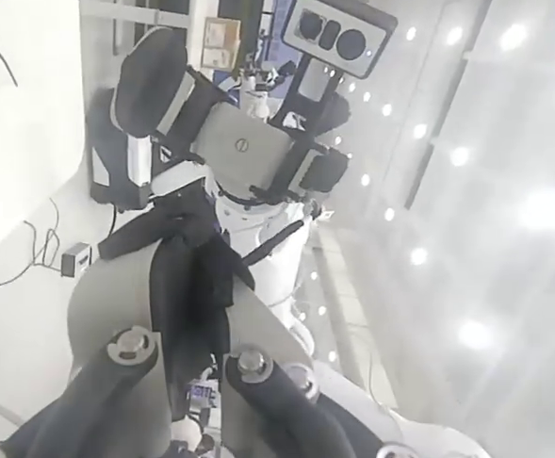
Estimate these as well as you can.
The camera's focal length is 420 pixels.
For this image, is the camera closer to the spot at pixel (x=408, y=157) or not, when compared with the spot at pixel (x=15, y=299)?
no
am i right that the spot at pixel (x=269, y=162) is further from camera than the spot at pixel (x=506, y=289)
no
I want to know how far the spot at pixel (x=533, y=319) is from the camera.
434 cm
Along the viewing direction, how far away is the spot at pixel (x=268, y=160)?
27 cm
